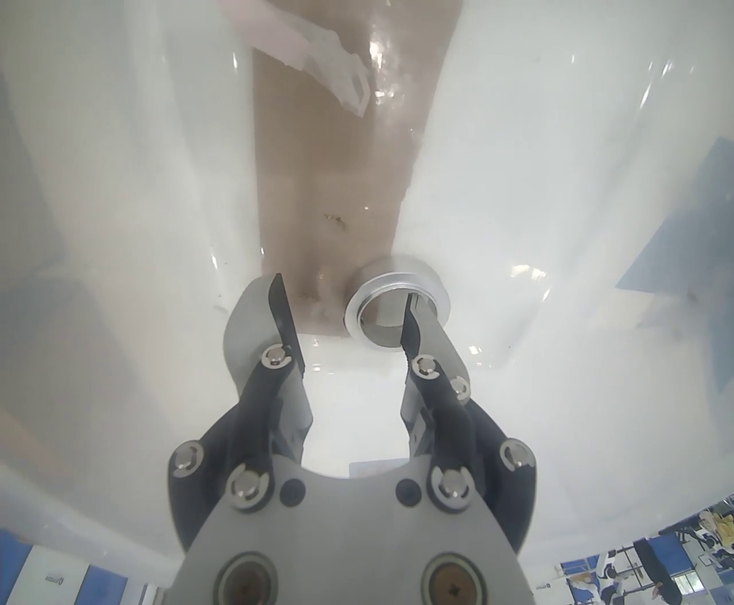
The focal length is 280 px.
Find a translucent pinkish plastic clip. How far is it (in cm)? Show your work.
Pixel: (321, 63)
Edge pixels: (285, 64), (312, 23)
Size in pixels = sqrt((312 - 285)^2 + (64 - 23)^2) = 49 px
Actual size ≈ 1.4 cm
Depth = focal length * actual size / size in pixels = 280 * 1.4 / 49 = 8.0 cm
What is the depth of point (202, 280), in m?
0.13
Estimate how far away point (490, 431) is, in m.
0.07
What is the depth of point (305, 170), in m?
0.10
